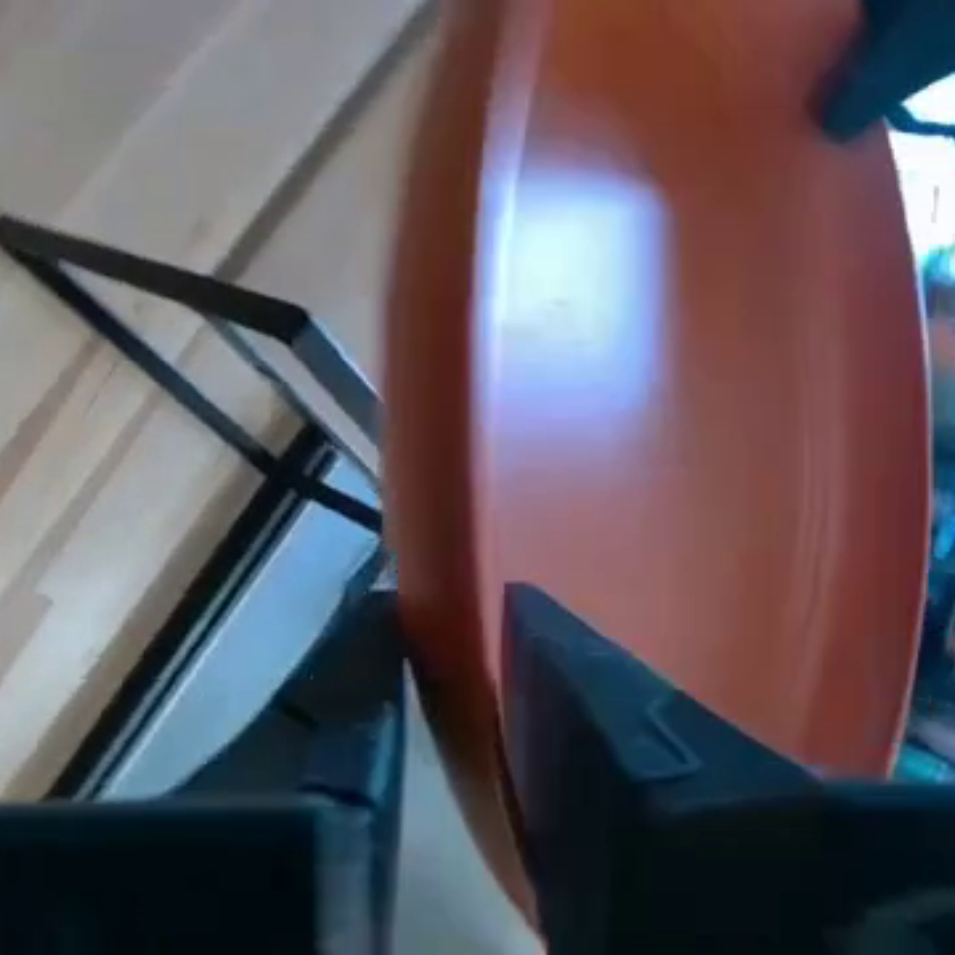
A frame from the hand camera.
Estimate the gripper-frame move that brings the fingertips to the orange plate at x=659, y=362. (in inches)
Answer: Right by 1.8 inches, up by 0.7 inches, forward by 2.8 inches
